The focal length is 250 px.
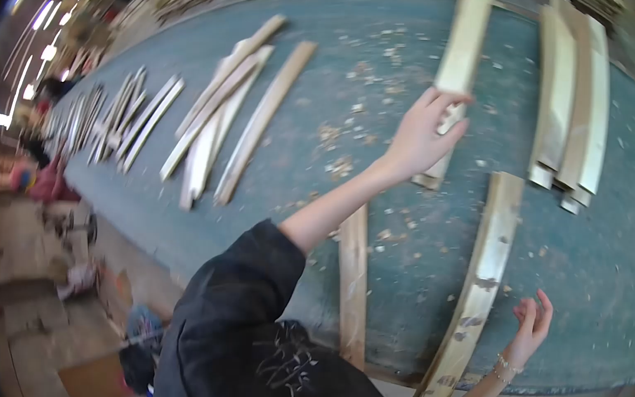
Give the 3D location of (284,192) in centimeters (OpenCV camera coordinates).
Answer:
(-6.7, -1.2, 51.9)

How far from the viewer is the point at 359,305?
40.6 centimetres

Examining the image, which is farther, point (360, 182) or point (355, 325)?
point (355, 325)

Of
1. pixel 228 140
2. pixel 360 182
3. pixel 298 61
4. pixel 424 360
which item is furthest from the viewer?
pixel 228 140

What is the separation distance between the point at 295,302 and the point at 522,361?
0.418 m

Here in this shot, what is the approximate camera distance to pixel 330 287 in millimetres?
465

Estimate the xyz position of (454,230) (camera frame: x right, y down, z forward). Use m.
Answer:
(0.239, 0.055, 0.395)

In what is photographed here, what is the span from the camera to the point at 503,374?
0.216 m

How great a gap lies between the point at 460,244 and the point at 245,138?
1.624ft

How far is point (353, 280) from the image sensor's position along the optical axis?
418mm

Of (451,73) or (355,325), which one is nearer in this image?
(451,73)

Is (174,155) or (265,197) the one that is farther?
(174,155)

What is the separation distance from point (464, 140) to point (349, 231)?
0.268 meters

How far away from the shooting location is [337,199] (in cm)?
30.2

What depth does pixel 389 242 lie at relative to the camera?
0.435m

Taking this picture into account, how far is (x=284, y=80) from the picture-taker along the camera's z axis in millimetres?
524

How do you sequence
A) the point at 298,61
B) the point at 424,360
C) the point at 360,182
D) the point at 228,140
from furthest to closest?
the point at 228,140, the point at 298,61, the point at 424,360, the point at 360,182

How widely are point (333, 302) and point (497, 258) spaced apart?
11.99 inches

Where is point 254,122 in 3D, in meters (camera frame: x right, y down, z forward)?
(-0.144, -0.170, 0.542)

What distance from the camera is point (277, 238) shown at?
28.7 cm

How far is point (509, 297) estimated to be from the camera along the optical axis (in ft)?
1.126

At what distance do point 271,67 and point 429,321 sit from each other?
0.640 m

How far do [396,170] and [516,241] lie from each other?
11.44 inches
